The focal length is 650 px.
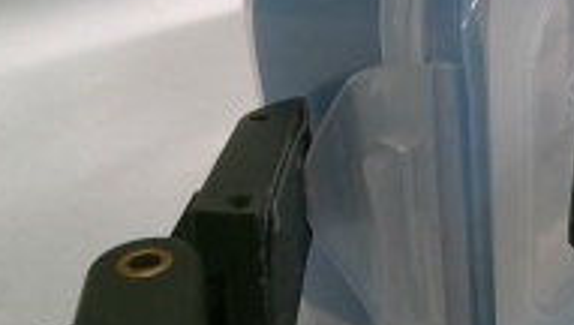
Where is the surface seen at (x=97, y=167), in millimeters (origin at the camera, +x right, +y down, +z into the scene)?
(-45, 1, 165)

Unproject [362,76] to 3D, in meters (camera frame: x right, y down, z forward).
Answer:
(0.011, -0.013, 0.096)

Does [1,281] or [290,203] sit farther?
[1,281]

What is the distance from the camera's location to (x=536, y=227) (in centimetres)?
10.6

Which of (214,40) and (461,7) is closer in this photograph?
(461,7)

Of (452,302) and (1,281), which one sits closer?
(452,302)

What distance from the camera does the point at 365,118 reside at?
98 mm

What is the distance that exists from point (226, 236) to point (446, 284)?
0.038 metres

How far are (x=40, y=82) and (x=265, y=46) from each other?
0.079m

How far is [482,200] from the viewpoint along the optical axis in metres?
0.091

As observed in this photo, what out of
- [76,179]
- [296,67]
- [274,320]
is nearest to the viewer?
[274,320]

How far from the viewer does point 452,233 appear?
0.092 meters

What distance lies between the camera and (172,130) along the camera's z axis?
0.178m

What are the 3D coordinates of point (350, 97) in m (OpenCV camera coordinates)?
(0.010, -0.010, 0.099)

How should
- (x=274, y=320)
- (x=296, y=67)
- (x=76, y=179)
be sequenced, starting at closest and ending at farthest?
(x=274, y=320), (x=296, y=67), (x=76, y=179)

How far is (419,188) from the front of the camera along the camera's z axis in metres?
0.092

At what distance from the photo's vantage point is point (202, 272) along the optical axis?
2.78 inches

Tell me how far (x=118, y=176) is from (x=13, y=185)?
0.074ft

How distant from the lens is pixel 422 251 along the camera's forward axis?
96 millimetres

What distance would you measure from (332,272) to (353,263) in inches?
0.46

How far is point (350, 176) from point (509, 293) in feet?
0.105

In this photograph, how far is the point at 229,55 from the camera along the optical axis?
20.1 centimetres
